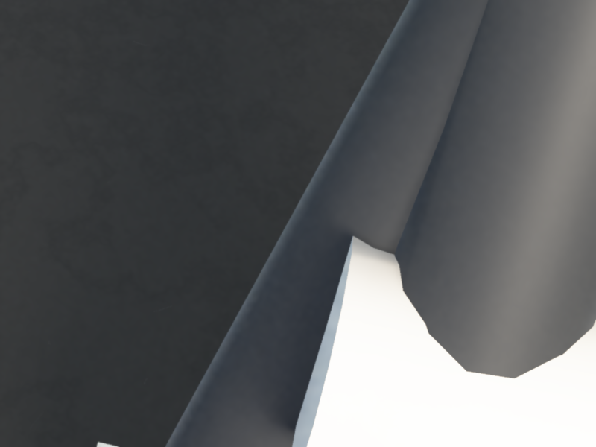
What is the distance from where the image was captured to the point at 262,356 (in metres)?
0.568

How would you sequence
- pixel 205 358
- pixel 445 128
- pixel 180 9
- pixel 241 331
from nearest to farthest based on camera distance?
pixel 445 128, pixel 241 331, pixel 205 358, pixel 180 9

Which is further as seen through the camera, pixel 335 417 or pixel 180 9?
pixel 180 9

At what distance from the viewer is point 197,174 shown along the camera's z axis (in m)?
0.772

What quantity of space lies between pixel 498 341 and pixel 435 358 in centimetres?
1.5

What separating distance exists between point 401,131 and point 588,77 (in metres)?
0.051

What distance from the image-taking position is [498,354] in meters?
0.517

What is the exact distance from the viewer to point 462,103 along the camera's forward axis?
19.69 inches

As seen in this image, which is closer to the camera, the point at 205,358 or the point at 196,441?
the point at 196,441

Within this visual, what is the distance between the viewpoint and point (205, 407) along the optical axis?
59.3cm

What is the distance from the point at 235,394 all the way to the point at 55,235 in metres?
0.184

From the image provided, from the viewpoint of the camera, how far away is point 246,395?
57.6cm

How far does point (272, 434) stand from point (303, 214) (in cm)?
5.9

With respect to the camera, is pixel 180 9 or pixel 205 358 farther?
pixel 180 9

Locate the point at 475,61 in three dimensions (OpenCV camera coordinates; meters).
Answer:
(0.037, -0.034, 0.495)

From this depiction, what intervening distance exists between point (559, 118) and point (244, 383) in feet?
0.413

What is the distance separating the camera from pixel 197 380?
72.7 cm

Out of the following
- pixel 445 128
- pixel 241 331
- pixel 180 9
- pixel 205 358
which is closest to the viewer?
pixel 445 128

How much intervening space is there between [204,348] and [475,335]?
0.230 metres

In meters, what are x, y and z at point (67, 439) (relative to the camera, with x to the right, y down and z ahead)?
(-0.069, 0.065, 0.707)

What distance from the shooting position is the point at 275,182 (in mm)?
776

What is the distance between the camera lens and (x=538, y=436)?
20.50 inches

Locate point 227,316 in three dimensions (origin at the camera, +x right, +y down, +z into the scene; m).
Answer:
(-0.022, 0.029, 0.743)
